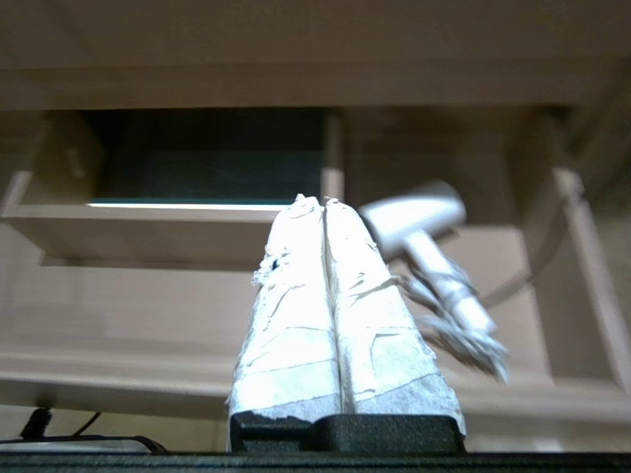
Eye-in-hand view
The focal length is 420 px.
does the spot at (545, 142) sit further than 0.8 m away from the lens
No

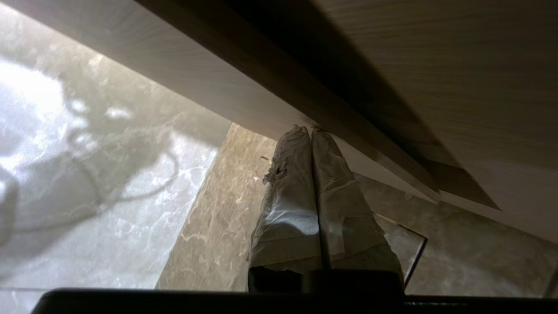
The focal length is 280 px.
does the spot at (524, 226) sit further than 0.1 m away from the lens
Yes

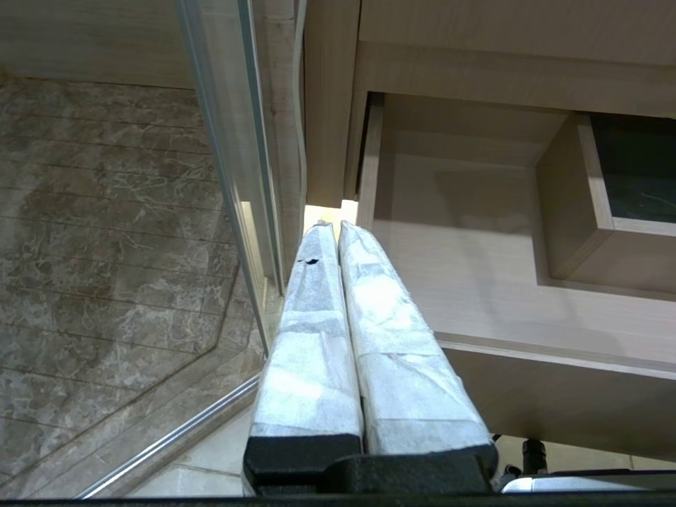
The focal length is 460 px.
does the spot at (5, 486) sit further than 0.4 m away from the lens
Yes

